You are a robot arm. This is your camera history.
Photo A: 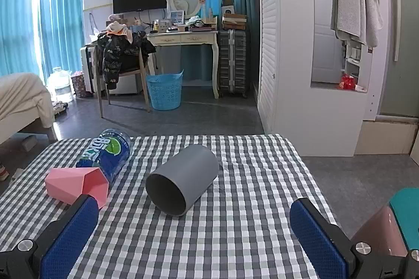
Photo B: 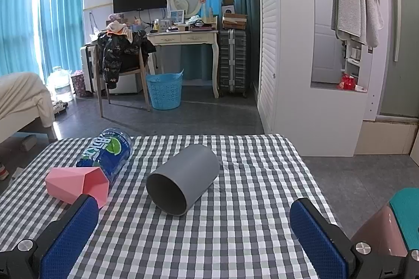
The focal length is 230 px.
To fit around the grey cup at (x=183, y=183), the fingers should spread 2.7 inches.
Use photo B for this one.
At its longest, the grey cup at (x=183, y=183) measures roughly 4.6 inches.
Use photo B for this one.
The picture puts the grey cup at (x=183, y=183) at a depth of 11.3 inches.
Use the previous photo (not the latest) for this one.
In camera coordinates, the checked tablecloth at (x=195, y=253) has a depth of 9.8 inches.
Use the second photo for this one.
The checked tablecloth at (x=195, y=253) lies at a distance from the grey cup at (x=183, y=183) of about 3.6 inches.
